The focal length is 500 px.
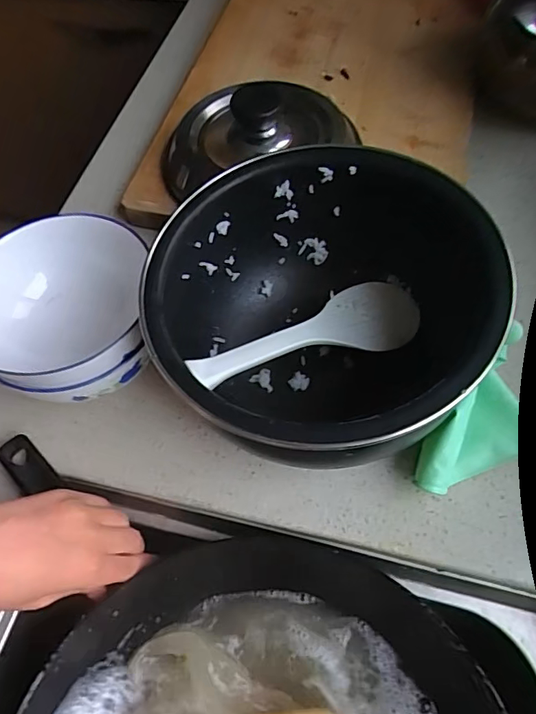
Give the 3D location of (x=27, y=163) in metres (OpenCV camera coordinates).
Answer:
(-0.686, -0.553, 1.411)

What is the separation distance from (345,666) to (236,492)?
0.488 ft

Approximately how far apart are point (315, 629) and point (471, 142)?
1.687 ft

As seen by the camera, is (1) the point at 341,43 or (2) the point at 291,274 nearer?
(2) the point at 291,274

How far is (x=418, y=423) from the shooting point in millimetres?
259

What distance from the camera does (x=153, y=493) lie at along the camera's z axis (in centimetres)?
38.0

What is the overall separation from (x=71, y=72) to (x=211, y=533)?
103.7cm

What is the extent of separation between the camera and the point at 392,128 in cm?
53.3

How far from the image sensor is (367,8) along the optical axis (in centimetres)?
64.9

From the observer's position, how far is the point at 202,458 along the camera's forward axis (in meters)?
0.39

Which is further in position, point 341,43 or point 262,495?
point 341,43

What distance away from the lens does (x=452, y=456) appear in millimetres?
343

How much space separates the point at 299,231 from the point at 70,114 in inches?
40.29

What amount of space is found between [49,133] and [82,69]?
0.32 metres

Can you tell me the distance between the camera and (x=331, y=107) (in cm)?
52.1

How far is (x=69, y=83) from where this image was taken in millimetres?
1075

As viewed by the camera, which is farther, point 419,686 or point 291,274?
point 291,274

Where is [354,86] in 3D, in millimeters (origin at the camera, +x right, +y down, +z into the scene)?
(101, -318, 581)

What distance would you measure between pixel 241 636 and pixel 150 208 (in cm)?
39.3

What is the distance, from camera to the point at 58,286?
0.38 metres

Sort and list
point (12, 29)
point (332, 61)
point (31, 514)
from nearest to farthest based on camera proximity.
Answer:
point (31, 514)
point (332, 61)
point (12, 29)

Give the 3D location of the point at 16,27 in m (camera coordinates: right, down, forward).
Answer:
(-0.492, -0.646, 0.970)

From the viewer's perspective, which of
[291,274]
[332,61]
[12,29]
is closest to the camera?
[291,274]
